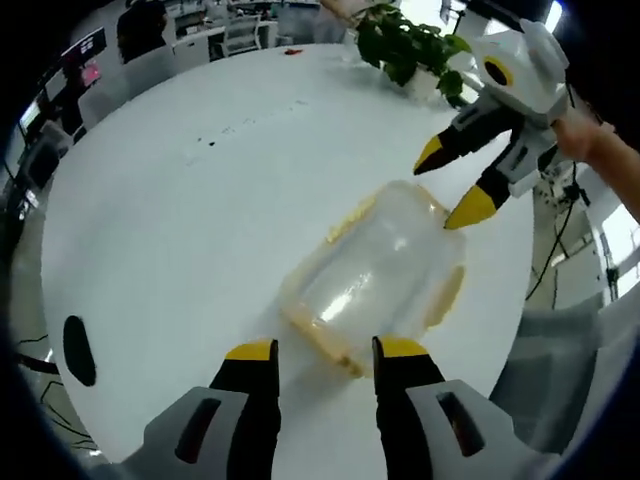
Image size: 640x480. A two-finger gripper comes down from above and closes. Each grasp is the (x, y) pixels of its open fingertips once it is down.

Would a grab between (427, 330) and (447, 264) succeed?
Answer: Yes

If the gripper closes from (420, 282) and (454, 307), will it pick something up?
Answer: Yes

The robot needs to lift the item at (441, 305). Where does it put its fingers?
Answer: [[426, 274], [452, 311]]

